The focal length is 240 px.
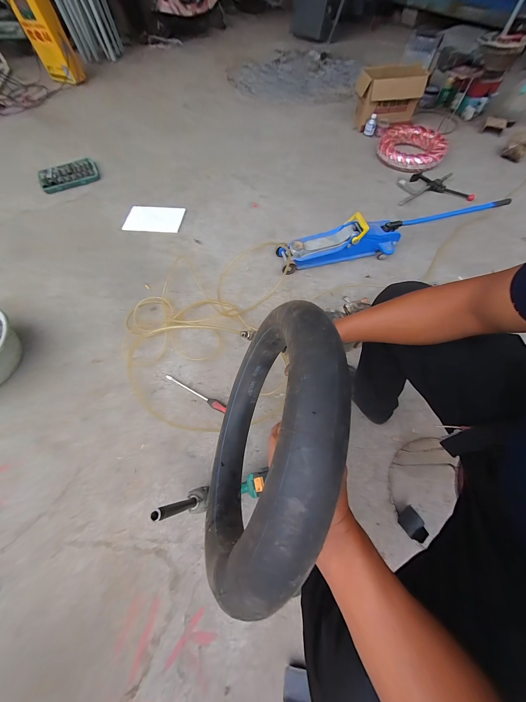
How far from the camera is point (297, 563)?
0.540 feet

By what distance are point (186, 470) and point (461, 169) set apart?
78.91 inches

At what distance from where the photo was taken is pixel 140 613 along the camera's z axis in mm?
606

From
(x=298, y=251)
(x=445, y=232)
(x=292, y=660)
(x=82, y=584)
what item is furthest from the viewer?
(x=445, y=232)

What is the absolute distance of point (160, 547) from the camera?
0.664m

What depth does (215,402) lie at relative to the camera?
2.697 ft

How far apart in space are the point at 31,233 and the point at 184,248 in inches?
30.13

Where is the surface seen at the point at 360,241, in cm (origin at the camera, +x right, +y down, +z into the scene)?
(41.6, -46.8, 103.9)

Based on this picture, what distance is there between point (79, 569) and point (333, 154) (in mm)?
2214

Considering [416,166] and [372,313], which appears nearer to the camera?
[372,313]

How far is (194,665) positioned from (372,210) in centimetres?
177.6

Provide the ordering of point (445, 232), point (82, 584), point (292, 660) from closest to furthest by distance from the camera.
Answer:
point (292, 660)
point (82, 584)
point (445, 232)

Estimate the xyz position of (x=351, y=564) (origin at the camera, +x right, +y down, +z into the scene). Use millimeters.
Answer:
(88, 213, 242)

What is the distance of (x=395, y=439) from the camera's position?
2.544 feet

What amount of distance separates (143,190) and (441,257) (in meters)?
1.572

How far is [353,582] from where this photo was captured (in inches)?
9.35

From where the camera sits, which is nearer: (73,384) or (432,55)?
(73,384)

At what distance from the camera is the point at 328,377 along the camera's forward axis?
188 mm

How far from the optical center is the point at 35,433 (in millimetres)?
807

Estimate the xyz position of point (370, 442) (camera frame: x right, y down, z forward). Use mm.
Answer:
(340, 291, 770)

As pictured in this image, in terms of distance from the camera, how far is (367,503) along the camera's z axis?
2.283 ft

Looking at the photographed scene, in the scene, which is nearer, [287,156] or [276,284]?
[276,284]

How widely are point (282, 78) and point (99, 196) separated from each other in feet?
5.870
